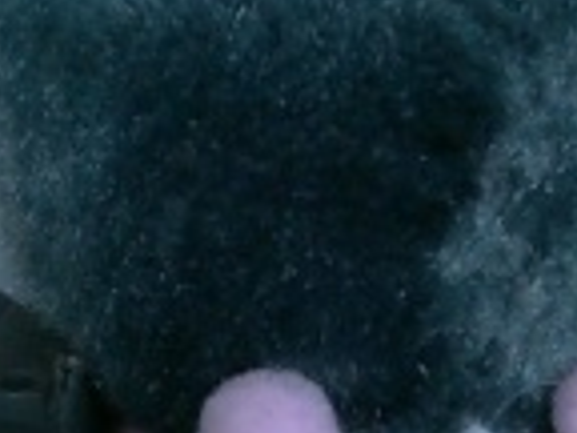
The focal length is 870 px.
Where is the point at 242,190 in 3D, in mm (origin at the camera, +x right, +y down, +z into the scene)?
(-3, -2, 66)

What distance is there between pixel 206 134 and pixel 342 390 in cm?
2.3

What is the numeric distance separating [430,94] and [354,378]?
23mm

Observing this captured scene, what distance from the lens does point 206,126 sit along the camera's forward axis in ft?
0.217

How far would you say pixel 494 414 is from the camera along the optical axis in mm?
72

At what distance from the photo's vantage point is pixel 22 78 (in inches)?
2.69

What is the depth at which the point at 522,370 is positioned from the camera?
0.232ft

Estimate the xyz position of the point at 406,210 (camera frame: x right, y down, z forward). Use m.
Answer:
(0.009, 0.000, 0.065)

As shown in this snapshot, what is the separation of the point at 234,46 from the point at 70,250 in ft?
0.071

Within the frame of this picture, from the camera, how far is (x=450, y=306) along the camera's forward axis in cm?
6.7

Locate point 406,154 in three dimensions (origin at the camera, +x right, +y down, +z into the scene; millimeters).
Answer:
(9, -4, 64)

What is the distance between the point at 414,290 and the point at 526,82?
0.017 metres

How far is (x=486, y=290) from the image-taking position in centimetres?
6.7

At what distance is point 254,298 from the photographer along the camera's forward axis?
0.224ft

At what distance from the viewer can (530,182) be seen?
66 millimetres

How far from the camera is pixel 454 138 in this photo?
0.064 metres

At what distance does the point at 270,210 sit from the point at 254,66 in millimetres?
11
